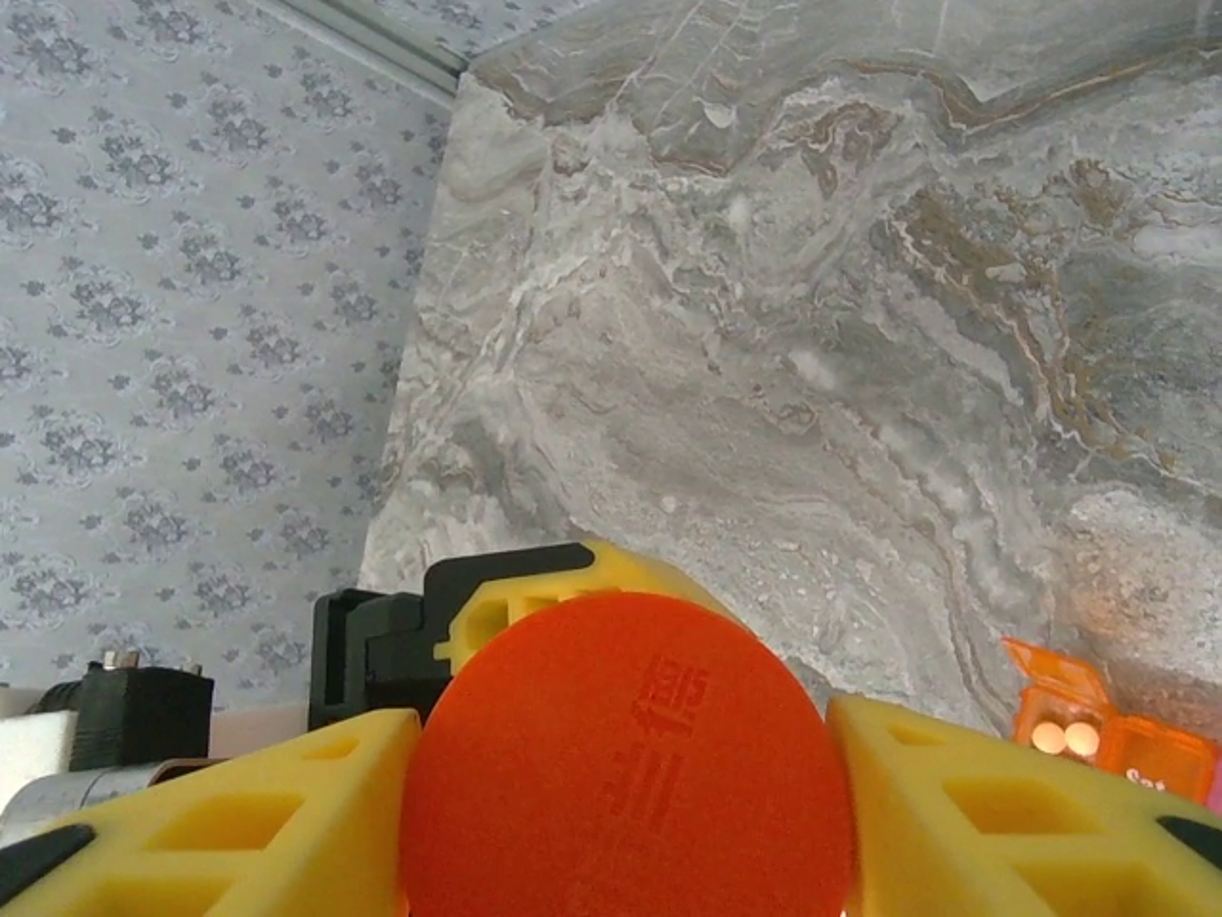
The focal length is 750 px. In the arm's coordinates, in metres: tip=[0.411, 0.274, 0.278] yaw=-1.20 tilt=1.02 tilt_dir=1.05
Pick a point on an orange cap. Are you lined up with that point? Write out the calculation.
Orange cap: pixel (621, 763)
Where the gripper would land if lowered vertically: (622, 741)
Offset right in the picture ≈ 0.009 m
Offset up in the picture ≈ -0.001 m
Picture right, in the arm's axes = (cos(yaw), sin(yaw)) = (cos(-1.20), sin(-1.20)) = (0.362, -0.932)
Picture up, in the arm's axes = (-sin(yaw), cos(yaw)) = (0.932, 0.362)
Move = offset right × picture right + offset up × picture up = 0.009 × (0.362, -0.932) + (-0.001) × (0.932, 0.362) = (0.002, -0.009) m
Target = tip + move = (0.411, 0.274) + (0.002, -0.009) = (0.413, 0.265) m
Distance to move = √(0.002² + (-0.009)²) = 0.009 m
Lined up (within 0.02 m)? 0.009 < 0.02, so yes
